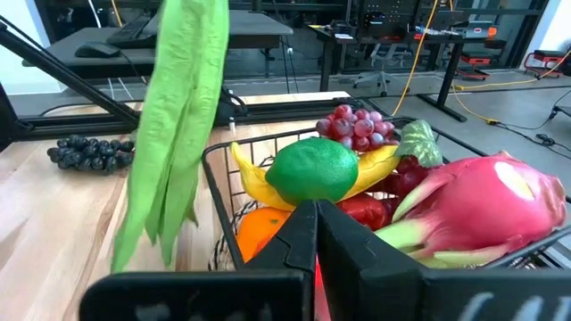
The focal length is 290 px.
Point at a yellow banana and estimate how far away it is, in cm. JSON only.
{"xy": [260, 191], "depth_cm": 24.4}
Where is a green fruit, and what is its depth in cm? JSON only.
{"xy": [312, 173], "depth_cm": 22.5}
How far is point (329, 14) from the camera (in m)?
3.391
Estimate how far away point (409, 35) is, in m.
2.167
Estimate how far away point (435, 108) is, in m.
3.001
